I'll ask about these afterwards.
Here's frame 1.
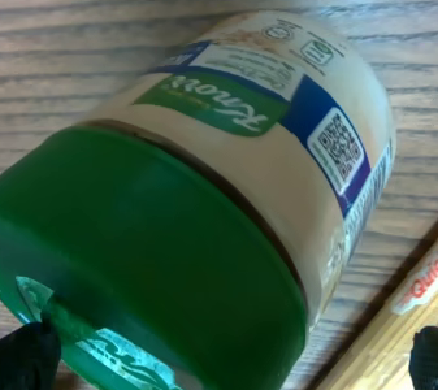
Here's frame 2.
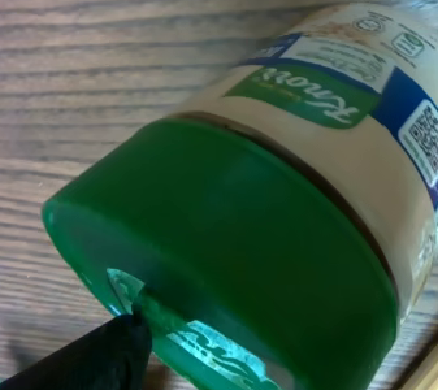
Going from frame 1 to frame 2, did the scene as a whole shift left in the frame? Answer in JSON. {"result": "no"}
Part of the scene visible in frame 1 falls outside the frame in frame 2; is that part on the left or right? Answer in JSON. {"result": "right"}
